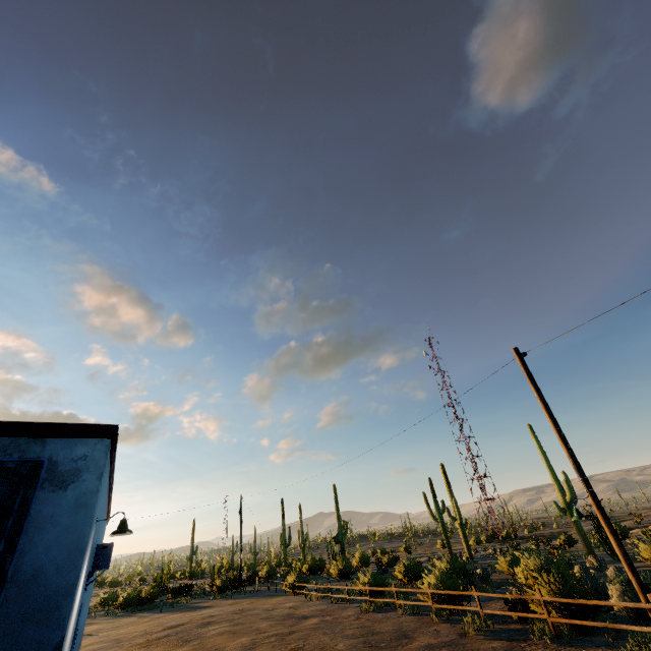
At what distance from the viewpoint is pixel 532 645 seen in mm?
8477

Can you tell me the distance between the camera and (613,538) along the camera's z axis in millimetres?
8117

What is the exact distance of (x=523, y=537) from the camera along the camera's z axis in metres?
76.0

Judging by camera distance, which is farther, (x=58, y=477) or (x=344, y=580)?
(x=344, y=580)

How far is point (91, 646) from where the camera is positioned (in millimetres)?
16000

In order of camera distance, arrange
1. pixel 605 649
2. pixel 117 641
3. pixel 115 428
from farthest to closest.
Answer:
pixel 117 641, pixel 605 649, pixel 115 428

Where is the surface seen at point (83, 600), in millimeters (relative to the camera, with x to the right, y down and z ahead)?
(-6227, 7093, 8391)

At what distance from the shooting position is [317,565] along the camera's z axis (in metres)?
39.3

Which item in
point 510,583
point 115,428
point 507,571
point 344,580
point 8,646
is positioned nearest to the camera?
point 8,646

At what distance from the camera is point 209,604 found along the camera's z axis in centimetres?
2683

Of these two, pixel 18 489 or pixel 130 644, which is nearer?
pixel 18 489

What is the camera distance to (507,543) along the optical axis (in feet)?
214

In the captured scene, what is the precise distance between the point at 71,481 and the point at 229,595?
33.1 m

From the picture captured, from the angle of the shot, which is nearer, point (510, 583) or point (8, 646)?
point (8, 646)

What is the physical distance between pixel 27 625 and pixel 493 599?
18561 mm

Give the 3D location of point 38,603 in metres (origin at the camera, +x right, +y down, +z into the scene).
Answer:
(-4.23, 4.10, 4.79)

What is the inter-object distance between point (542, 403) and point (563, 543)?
39613 mm

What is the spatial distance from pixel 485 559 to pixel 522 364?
35.7 metres

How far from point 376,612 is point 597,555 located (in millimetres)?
24064

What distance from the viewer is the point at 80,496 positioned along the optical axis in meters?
5.66

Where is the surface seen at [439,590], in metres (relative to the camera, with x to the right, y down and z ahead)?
(4.61, 10.68, 13.12)

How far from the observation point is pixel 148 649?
13797mm

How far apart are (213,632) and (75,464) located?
1475 cm
